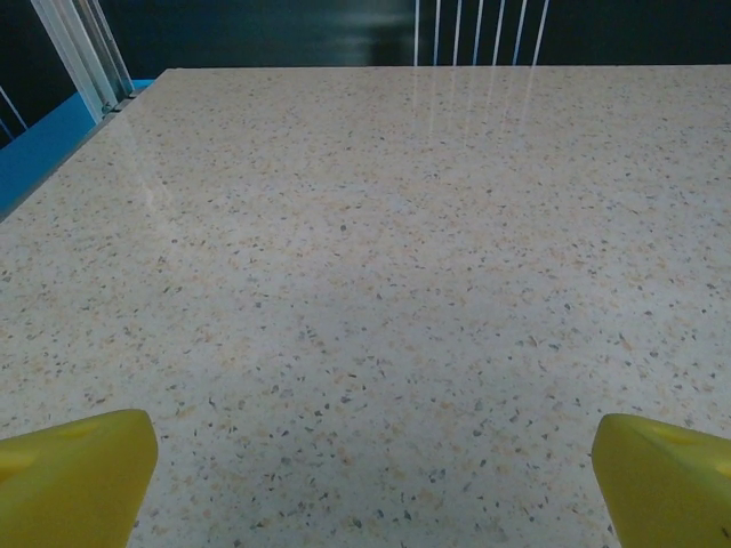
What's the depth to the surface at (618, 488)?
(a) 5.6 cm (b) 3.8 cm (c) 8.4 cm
(c) 8.4 cm
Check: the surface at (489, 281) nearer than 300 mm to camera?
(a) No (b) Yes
(b) Yes
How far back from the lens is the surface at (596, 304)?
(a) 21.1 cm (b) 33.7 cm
(a) 21.1 cm
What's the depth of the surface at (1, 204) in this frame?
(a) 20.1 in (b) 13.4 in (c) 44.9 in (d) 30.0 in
(b) 13.4 in
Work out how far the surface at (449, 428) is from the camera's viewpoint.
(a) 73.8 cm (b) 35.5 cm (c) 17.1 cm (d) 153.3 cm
(c) 17.1 cm
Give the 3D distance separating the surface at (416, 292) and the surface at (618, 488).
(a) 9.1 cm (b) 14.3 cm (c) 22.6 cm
(b) 14.3 cm
